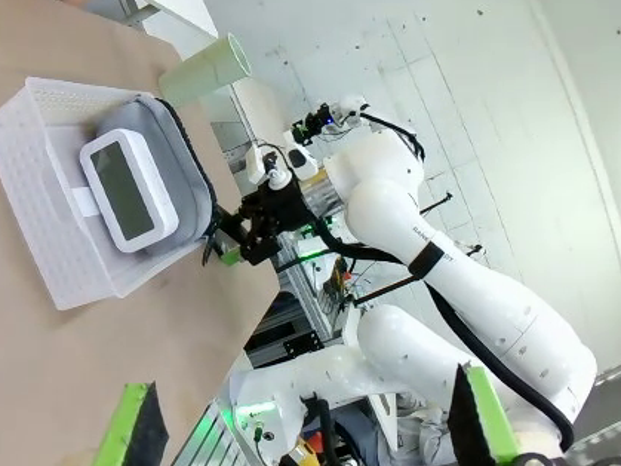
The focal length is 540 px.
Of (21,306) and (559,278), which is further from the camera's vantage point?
(559,278)

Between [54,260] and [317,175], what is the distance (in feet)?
1.47

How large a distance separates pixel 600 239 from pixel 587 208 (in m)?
0.24

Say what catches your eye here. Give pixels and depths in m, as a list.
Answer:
- pale green cup [208, 69]: 0.918 m

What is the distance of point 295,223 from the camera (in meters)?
0.84

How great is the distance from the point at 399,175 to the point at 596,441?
328.8 centimetres

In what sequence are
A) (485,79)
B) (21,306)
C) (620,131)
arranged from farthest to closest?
(485,79) > (620,131) > (21,306)

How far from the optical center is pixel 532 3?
310.3 cm

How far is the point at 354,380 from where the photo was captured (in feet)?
3.23

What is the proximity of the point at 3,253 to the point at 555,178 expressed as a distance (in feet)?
11.51

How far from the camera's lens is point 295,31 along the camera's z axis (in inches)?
134.61

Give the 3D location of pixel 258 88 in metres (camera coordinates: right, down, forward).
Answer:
(-0.238, -0.680, 2.460)

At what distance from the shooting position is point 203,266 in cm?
82.7

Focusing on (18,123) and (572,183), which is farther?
(572,183)

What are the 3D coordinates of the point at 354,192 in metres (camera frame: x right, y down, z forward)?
(0.065, -0.059, 0.778)

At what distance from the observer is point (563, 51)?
3.05 meters

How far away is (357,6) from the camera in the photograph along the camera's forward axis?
3316mm

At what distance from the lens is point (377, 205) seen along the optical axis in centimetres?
74.9
